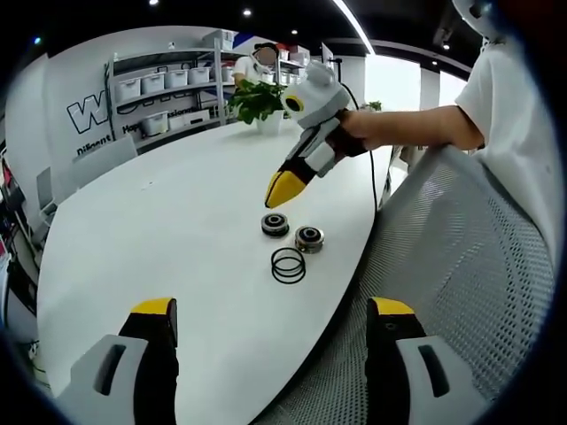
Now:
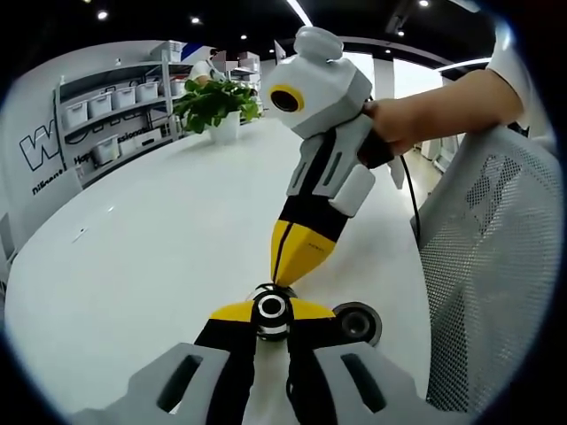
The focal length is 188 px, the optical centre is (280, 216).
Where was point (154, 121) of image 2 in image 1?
[203, 102]
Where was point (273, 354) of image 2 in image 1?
[269, 242]
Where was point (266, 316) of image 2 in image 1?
[271, 222]
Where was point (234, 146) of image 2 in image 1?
[276, 138]
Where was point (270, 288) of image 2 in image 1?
[272, 212]
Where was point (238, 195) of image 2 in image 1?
[272, 173]
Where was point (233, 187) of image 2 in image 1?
[269, 168]
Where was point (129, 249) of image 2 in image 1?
[197, 194]
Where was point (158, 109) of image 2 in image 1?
[208, 91]
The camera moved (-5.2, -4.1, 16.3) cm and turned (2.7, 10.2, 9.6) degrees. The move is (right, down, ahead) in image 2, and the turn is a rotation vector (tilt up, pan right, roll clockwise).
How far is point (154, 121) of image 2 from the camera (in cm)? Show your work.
Match in image 1: (203, 102)
Lens distortion: too large to triangulate
Depth by eye: about 205.5 cm
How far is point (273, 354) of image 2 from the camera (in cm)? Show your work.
Match in image 1: (269, 242)
Lens distortion: too large to triangulate
Depth by eye: about 10.7 cm
